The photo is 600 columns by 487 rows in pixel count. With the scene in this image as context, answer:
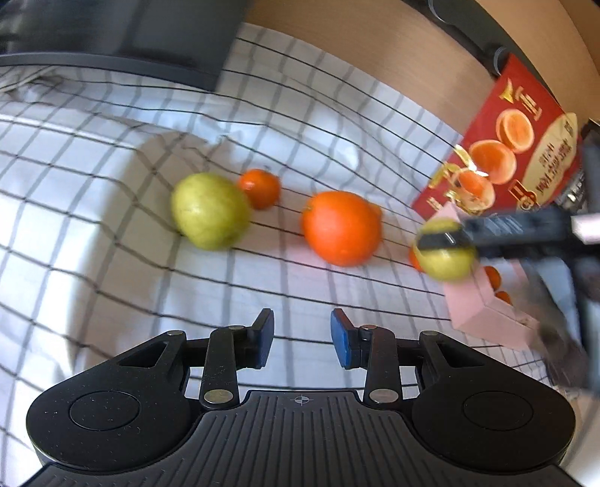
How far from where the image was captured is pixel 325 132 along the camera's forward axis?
1.176 feet

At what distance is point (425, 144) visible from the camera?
442 mm

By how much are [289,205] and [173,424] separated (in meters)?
0.286

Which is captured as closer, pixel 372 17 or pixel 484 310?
pixel 484 310

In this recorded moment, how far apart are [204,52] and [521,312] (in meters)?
0.466

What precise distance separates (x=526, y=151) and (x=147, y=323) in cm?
55.5

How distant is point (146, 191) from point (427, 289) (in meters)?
0.329

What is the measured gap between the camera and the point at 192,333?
172 millimetres

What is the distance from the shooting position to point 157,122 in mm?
288

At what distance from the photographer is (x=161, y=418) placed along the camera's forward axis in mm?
48

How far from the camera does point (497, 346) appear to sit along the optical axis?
12.39 inches

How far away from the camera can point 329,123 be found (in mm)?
356

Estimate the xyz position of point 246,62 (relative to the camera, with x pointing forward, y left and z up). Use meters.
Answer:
(0.303, 0.070, 0.240)

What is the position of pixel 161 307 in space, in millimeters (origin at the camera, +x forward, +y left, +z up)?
(174, 95, -41)

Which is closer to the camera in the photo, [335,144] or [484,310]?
[484,310]

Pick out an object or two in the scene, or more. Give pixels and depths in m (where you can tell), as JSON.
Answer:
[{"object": "held pear", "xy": [444, 253]}, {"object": "large orange", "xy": [341, 227], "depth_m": 0.245}, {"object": "pink box", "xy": [484, 311], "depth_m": 0.270}, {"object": "small mandarin", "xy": [260, 188], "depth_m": 0.271}, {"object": "checked cloth", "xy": [113, 157], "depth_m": 0.183}]

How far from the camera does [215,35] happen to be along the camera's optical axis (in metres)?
0.201

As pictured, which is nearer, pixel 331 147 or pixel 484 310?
pixel 484 310
